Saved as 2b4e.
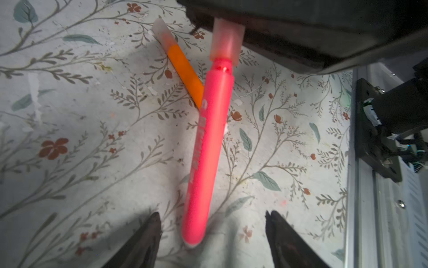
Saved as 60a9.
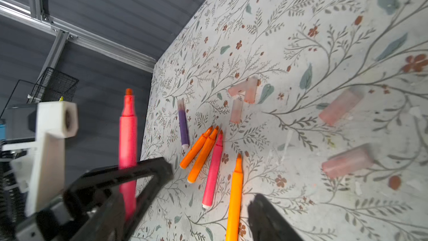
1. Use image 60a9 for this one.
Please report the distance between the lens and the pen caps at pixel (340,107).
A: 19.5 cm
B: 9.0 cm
A: 19.5 cm
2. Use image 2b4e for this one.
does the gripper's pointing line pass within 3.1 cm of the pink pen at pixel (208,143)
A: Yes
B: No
B: No
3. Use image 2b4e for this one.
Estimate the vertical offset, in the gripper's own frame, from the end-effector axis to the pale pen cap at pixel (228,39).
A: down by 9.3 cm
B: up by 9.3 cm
B: up by 9.3 cm
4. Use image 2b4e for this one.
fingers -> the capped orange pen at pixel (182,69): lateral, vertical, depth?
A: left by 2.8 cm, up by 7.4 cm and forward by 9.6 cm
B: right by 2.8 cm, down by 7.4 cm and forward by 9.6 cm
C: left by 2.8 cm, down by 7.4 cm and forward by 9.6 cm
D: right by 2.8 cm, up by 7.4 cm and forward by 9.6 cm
A: left by 2.8 cm, up by 7.4 cm and forward by 9.6 cm
